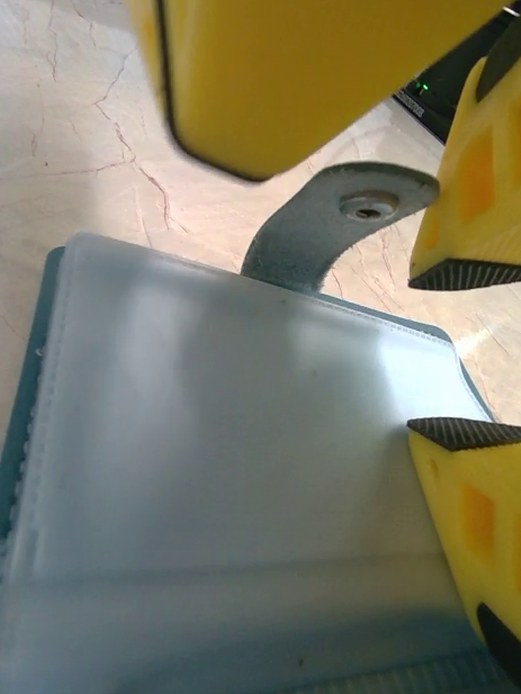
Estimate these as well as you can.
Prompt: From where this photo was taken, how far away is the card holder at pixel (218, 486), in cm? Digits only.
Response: 6.1

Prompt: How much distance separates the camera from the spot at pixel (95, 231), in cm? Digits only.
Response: 10.4

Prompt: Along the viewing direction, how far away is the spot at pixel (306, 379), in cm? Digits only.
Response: 8.2

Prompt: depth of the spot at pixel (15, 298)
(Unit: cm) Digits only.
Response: 8.2

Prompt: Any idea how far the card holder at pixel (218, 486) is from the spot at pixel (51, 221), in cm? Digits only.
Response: 7.4

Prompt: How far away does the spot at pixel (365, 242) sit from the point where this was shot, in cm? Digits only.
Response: 15.7

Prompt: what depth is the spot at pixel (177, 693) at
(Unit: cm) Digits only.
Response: 4.6

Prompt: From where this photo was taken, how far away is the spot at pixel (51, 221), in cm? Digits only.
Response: 10.0

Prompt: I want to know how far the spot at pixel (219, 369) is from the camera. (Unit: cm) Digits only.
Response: 7.6

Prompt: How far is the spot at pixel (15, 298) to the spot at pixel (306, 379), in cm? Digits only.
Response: 5.6

